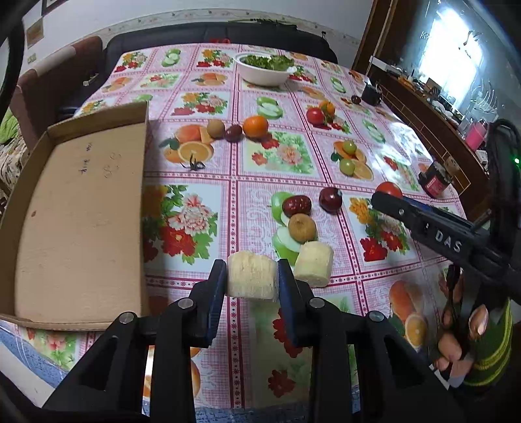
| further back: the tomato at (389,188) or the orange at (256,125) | The orange. |
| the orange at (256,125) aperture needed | 34 mm. |
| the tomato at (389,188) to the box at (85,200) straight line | 328 mm. |
